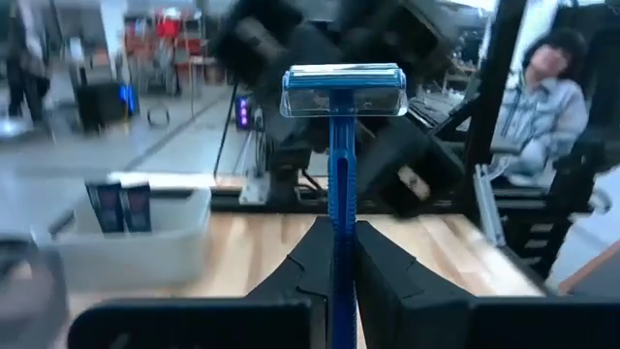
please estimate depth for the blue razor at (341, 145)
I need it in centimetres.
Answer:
9.8 cm
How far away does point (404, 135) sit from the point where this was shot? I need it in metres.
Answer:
0.185 m
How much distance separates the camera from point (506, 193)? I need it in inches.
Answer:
26.7 in
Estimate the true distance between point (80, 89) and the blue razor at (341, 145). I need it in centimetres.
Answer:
432.3 cm
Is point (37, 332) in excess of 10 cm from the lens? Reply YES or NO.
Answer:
YES
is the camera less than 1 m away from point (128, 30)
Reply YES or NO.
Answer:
NO
